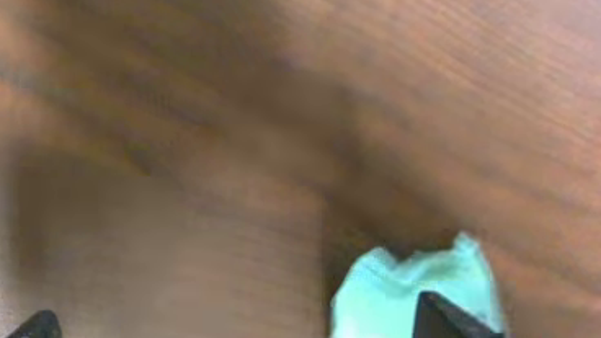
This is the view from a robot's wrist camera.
### Which is closer to where the photo was taken from, the point at column 33, row 38 or the point at column 247, row 159?
the point at column 33, row 38

### Is it the point at column 368, row 252 or the point at column 87, row 57 that's farther from the camera?
the point at column 368, row 252

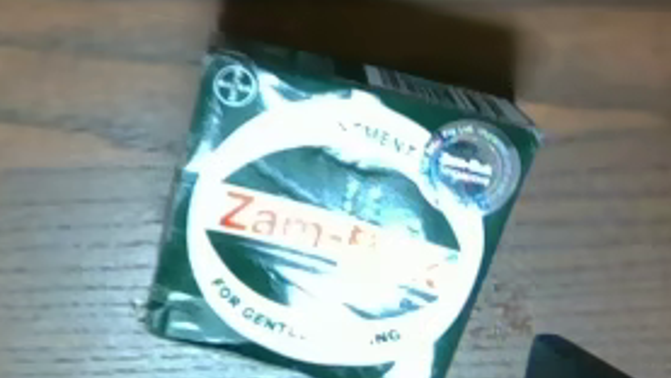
### Which is closer to where the photo was taken from, the point at column 42, row 236 or the point at column 279, row 149?
the point at column 279, row 149

### Is it the box seen at column 345, row 233 or the point at column 541, row 190 that's farther from the camera?
the point at column 541, row 190

